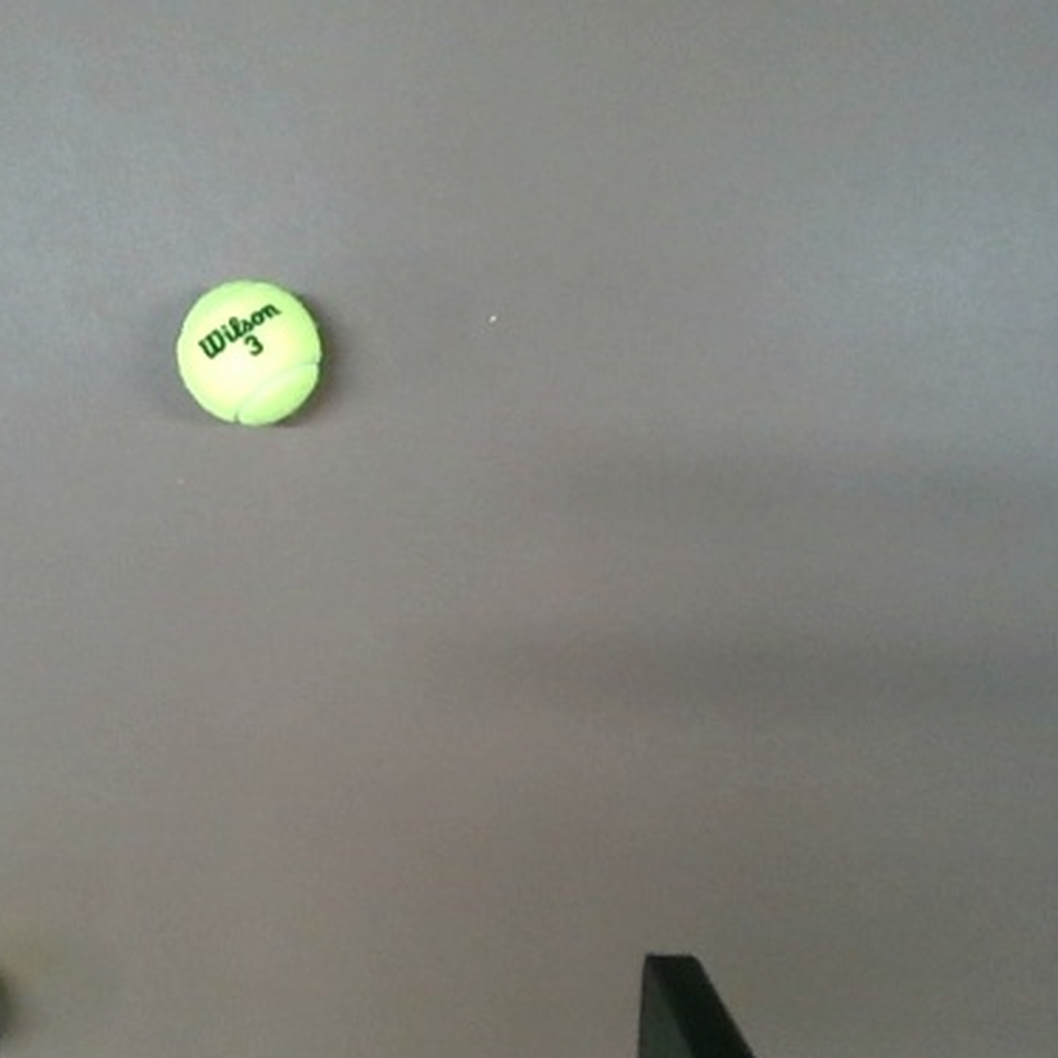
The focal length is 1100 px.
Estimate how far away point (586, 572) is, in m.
0.592
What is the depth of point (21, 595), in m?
0.598
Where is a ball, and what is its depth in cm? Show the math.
Location: (250, 346)
Endpoints: (178, 338), (317, 366)
Span in the image = sqrt((317 - 178)**2 + (366 - 338)**2) = 142 px
Actual span ~ 6.7 cm
Depth = focal length * actual span / span in the image = 1100 * 6.7 / 142 = 51.9 cm
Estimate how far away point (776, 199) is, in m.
0.549
